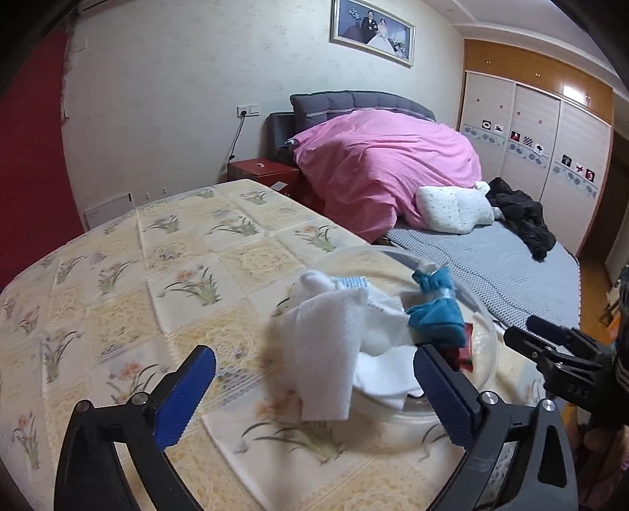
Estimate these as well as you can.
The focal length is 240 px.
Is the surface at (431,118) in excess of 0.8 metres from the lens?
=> Yes.
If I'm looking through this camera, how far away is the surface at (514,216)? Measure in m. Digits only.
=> 1.228
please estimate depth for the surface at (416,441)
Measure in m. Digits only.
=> 0.153
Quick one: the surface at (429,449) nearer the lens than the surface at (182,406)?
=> No.
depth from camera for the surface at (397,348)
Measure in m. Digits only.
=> 0.185
